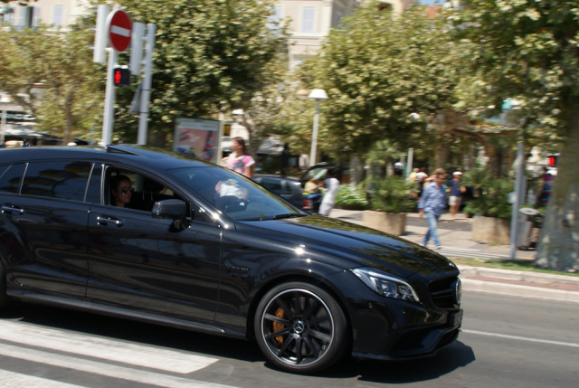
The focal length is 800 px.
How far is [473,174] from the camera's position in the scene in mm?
27574

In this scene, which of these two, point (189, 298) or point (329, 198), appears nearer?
point (189, 298)

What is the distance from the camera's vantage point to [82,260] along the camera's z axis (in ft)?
21.2

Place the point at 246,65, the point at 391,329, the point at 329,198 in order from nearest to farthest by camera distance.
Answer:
1. the point at 391,329
2. the point at 329,198
3. the point at 246,65

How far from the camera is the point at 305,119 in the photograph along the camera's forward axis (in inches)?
1691

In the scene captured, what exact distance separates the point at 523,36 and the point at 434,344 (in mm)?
7971

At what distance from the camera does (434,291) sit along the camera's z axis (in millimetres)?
5892

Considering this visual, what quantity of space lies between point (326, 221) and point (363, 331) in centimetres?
140

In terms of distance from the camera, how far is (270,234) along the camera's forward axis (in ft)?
19.7

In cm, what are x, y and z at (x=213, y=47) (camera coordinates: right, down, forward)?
(-248, -474, 2558)

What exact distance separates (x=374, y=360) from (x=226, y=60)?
21.0 meters

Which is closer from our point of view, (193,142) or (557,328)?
(557,328)

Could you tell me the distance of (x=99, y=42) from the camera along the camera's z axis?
12687 millimetres

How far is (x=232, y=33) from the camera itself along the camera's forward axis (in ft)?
84.7

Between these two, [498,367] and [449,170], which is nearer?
[498,367]

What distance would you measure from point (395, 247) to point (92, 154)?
8.95 feet

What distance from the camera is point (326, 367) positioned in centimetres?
573

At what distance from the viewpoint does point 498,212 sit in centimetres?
2153

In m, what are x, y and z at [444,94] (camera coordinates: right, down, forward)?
(6.50, -4.19, 33.84)

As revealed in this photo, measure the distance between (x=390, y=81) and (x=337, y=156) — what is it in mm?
6810

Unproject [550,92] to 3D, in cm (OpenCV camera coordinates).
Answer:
(406, -158, 1263)

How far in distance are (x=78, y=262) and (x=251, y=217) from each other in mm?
1502

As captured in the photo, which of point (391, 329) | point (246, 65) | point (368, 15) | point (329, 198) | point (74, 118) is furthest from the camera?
point (74, 118)
